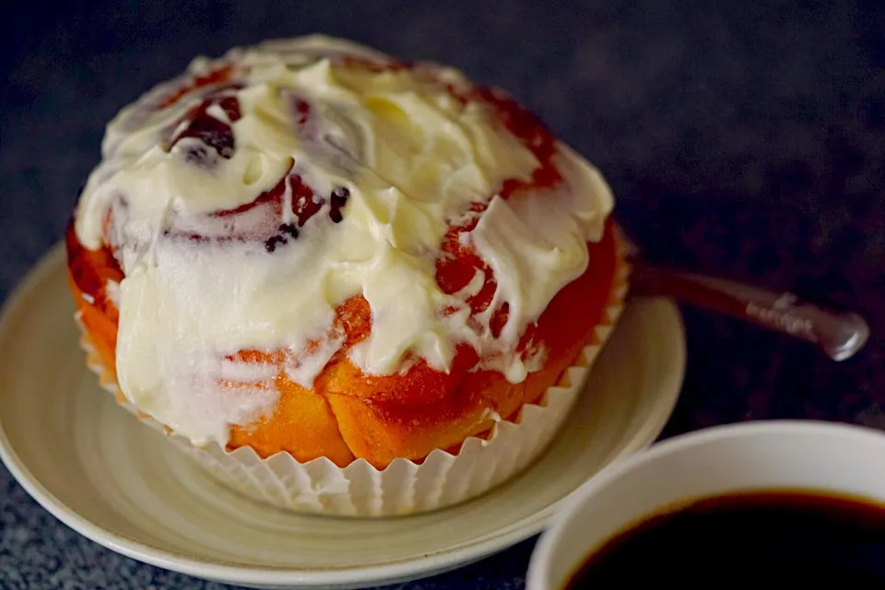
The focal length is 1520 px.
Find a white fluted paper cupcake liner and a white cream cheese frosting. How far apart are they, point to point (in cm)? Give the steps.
White fluted paper cupcake liner: pixel (401, 472), depth ≈ 25.9 cm
White cream cheese frosting: pixel (325, 253), depth ≈ 25.1 cm
Offset in the image plane ≈ 3.9 cm
Depth offset = 25.9 - 25.1 = 0.8 cm
Straight-line distance = sqrt(offset in the image plane^2 + depth offset^2) = sqrt(3.9^2 + 0.8^2) = 4.0 cm
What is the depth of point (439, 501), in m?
0.271
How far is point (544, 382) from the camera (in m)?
0.266
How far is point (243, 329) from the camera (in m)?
0.248
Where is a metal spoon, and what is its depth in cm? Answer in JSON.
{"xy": [756, 306], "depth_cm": 28.5}
